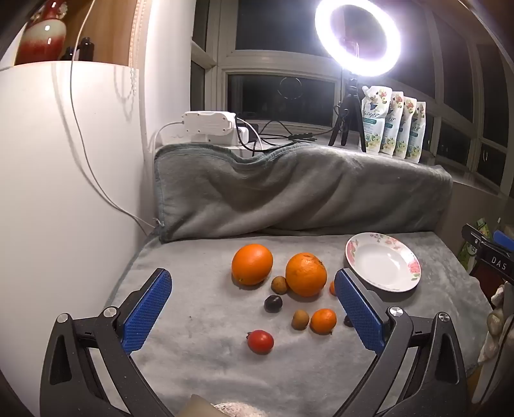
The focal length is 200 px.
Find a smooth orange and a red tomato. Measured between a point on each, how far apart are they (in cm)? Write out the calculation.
Smooth orange: at (252, 262), depth ≈ 30.3 cm
Red tomato: at (261, 342), depth ≈ 20.6 cm
Offset in the image plane ≈ 8.2 cm
Depth offset = 30.3 - 20.6 = 9.7 cm
Total distance = sqrt(offset in the image plane^2 + depth offset^2) = sqrt(8.2^2 + 9.7^2) = 12.7 cm
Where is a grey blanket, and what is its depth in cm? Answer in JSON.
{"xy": [297, 189], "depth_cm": 40.2}
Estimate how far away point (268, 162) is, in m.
0.362
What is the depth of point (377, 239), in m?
0.389
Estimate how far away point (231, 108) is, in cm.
105.6
